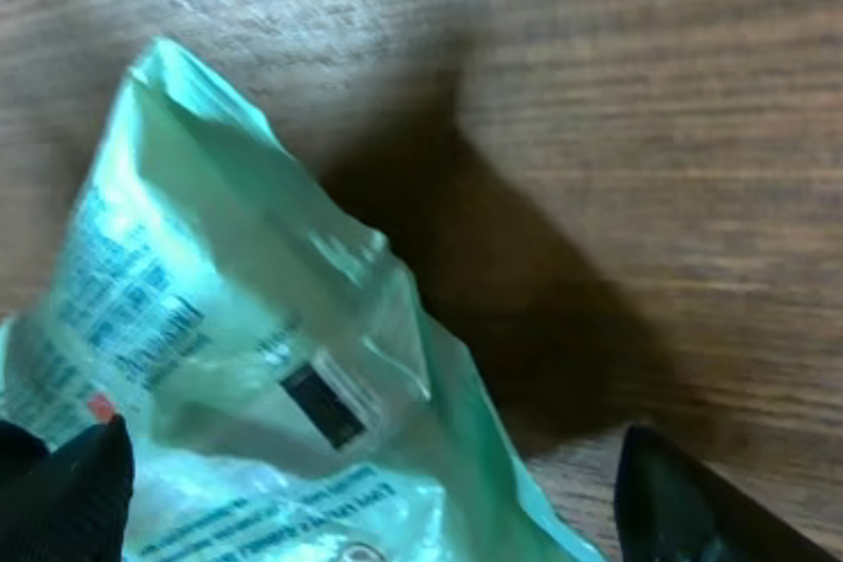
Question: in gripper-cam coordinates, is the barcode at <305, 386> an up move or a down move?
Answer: up

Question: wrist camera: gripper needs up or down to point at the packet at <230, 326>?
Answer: up

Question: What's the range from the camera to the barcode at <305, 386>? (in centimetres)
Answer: 8.5 cm

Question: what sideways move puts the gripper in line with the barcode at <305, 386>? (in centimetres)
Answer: left: 0.7 cm

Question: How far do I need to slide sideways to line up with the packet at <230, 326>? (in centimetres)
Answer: left: 1.6 cm

